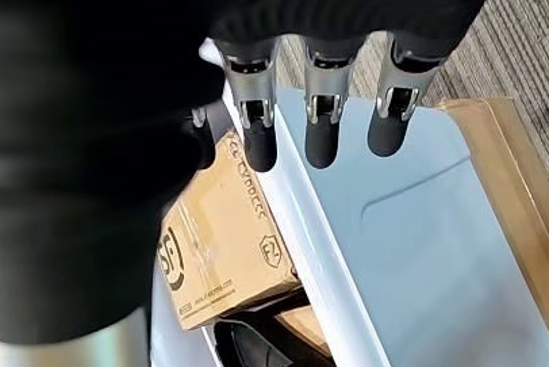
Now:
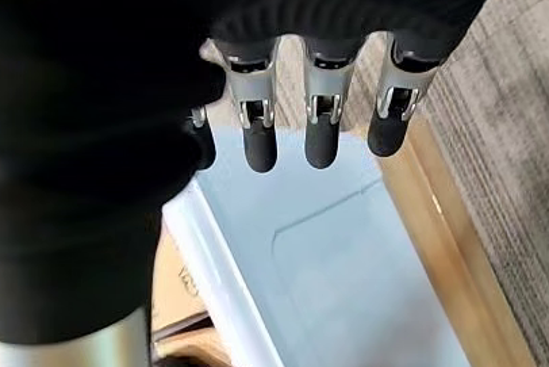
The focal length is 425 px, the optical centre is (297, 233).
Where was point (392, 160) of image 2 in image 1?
[479, 138]
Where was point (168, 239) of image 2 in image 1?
[244, 215]
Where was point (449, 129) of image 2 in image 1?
[540, 107]
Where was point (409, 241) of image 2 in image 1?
[497, 227]
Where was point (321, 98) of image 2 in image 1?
on the gripper
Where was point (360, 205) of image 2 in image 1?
[446, 184]
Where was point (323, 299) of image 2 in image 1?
[412, 281]
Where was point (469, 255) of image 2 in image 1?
out of view
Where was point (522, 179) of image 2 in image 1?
out of view
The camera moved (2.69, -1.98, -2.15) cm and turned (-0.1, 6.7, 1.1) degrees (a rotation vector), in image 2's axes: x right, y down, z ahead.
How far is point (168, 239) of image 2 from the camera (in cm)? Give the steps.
Match in image 1: (244, 215)
Lens distortion: small
Without the rotation = (244, 215) rotated by (0.1, -6.7, -1.1) degrees = (192, 215)
Disparity in x = 192 - 168 = 24 px
Pixels from centre = 192 - 297 = -105 px
Depth = (focal length * move right - pixels from centre * move ahead) / disparity = (425 * 2.69 - (-105) * (-2.15)) / 24 = (1143.25 - 225.75) / 24 = 917.5 / 24 = 38.2 cm
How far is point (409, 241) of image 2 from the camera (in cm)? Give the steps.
Match in image 1: (497, 227)
Lens distortion: small
Without the rotation = (497, 227) rotated by (0.1, -6.7, -1.1) degrees = (439, 223)
Disparity in x = 439 - 409 = 30 px
Pixels from centre = 439 - 297 = 142 px
Depth = (focal length * move right - pixels from centre * move ahead) / disparity = (425 * 2.69 - 142 * (-2.15)) / 30 = (1143.25 - (-305.3)) / 30 = 1448.55 / 30 = 48.3 cm
